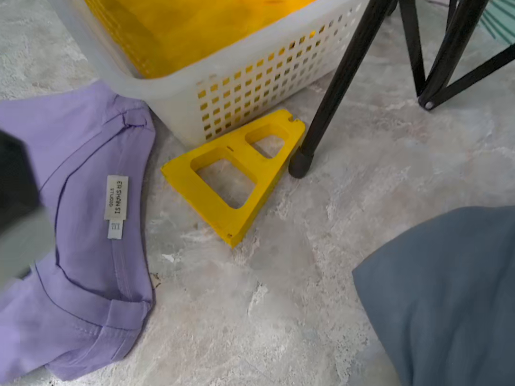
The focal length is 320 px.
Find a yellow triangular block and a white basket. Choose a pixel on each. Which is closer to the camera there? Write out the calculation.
Yellow triangular block: at (231, 147), depth ≈ 28.2 cm
White basket: at (210, 97), depth ≈ 23.7 cm
Depths: 23.7 < 28.2
Answer: white basket
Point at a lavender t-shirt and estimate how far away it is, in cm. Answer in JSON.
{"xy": [64, 320], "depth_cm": 23.9}
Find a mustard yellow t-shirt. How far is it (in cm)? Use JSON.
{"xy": [175, 3], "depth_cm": 34.8}
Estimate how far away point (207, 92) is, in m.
0.229
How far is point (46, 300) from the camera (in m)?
0.244
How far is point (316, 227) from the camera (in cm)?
26.8
